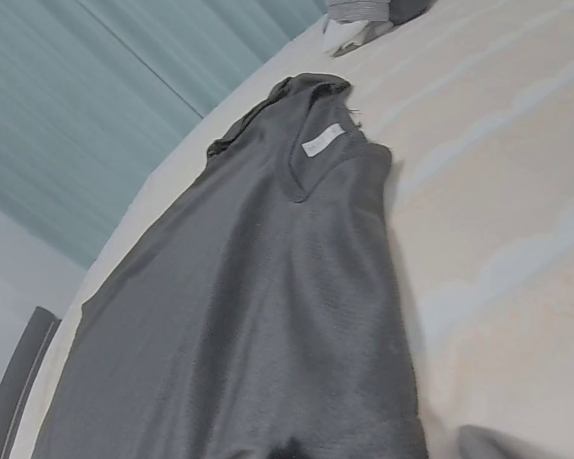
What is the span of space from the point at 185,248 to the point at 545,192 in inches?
12.25

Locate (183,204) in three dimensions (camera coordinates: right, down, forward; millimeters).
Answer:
(-142, -36, 448)

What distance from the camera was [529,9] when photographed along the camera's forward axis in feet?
0.587

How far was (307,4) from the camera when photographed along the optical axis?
135.0 cm

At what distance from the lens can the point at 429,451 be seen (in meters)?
0.070

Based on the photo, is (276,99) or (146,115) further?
(146,115)

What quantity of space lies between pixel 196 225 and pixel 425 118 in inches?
10.09

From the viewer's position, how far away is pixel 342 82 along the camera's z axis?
311 millimetres

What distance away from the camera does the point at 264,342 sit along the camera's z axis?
14.2cm

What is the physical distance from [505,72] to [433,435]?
7.39 inches

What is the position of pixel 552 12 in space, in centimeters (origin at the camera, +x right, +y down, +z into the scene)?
(17.1, -15.9, 15.6)

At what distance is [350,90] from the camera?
0.975ft

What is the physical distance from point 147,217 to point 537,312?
760 mm

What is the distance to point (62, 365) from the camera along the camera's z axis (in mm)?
585

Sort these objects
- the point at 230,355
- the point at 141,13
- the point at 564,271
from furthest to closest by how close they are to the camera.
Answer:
the point at 141,13, the point at 230,355, the point at 564,271

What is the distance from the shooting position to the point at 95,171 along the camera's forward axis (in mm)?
1923

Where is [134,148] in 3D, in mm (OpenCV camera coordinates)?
(-881, -471, 1830)

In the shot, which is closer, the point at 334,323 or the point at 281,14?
the point at 334,323

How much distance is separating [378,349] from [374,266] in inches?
1.36

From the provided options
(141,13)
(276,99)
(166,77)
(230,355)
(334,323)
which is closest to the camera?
(334,323)

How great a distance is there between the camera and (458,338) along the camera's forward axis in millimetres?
84

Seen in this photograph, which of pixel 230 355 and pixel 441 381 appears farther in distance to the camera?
pixel 230 355

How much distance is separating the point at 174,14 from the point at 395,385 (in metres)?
1.759
